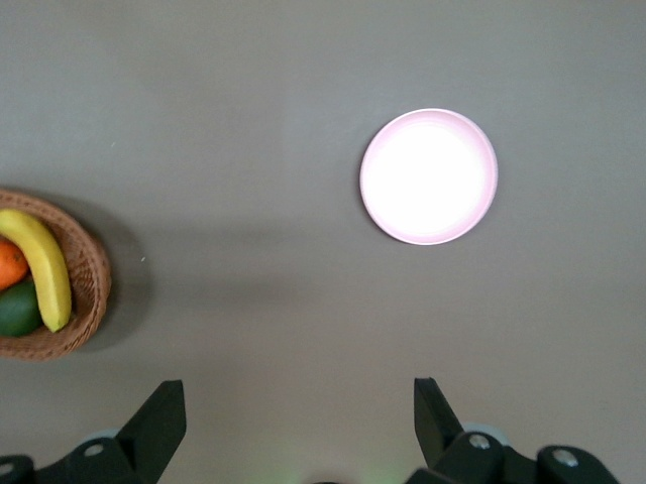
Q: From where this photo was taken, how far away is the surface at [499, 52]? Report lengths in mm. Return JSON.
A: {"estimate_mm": 560}
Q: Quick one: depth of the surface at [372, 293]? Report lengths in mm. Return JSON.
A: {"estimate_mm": 625}
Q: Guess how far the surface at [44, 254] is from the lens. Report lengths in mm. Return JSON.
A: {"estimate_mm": 561}
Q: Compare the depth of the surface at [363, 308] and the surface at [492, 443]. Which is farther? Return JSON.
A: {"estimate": "surface at [363, 308]"}
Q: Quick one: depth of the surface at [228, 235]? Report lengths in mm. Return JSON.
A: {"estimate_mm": 609}
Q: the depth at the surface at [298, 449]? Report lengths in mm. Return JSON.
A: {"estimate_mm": 676}
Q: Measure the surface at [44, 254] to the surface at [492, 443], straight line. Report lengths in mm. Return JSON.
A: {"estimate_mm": 645}
